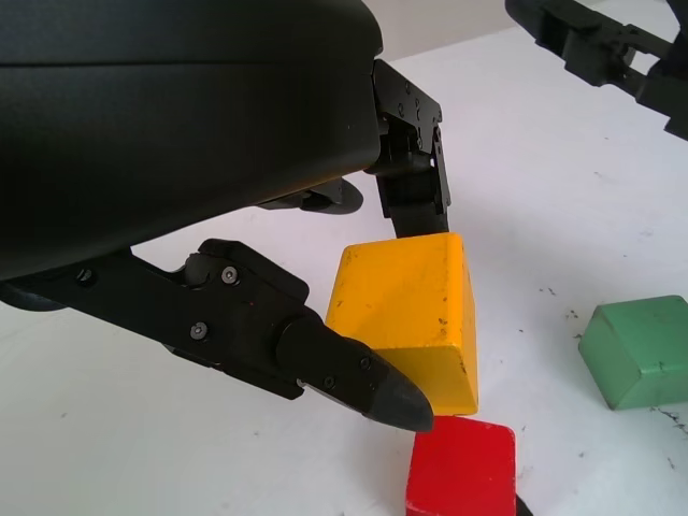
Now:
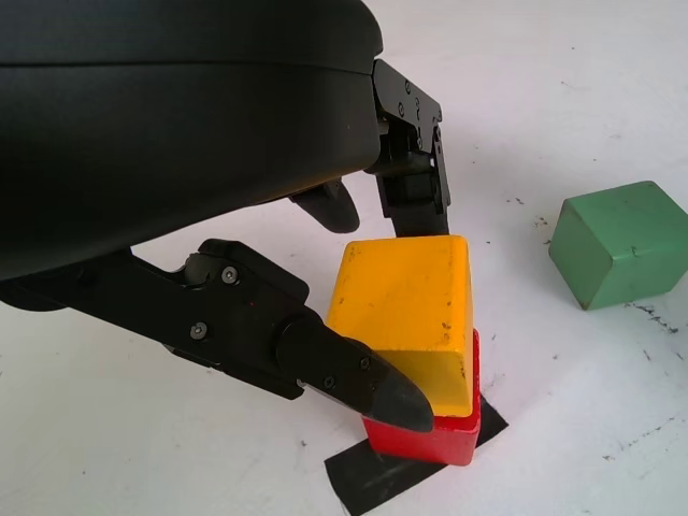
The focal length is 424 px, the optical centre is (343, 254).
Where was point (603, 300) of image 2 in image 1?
[630, 402]
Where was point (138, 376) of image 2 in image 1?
[188, 432]
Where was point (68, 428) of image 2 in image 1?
[123, 476]
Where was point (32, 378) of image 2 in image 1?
[92, 423]
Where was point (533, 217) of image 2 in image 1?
[564, 309]
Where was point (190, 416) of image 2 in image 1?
[236, 477]
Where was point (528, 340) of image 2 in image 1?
[556, 434]
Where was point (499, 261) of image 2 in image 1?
[530, 351]
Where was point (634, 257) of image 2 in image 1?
[662, 373]
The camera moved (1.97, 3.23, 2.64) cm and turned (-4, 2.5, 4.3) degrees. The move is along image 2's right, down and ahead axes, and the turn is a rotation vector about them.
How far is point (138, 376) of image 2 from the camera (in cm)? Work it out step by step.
In image 1: (188, 432)
Lens distortion: small
Without the rotation = (188, 432) rotated by (4, -2.5, -4.3) degrees = (184, 412)
Shift in x = 184 - 138 = 46 px
Pixels from centre = 184 - 343 = -159 px
Depth = (focal length * move right - pixels from centre * move ahead) / shift = (424 * 1.97 - (-159) * 2.64) / 46 = (835.28 - (-419.76)) / 46 = 1255.04 / 46 = 27.3 cm
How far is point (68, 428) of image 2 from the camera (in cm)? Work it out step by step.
In image 1: (123, 476)
Lens distortion: small
Without the rotation = (123, 476) rotated by (4, -2.5, -4.3) degrees = (123, 460)
Shift in x = 123 - 68 = 55 px
Pixels from centre = 123 - 343 = -220 px
Depth = (focal length * move right - pixels from centre * move ahead) / shift = (424 * 1.97 - (-220) * 2.64) / 55 = (835.28 - (-580.8)) / 55 = 1416.08 / 55 = 25.7 cm
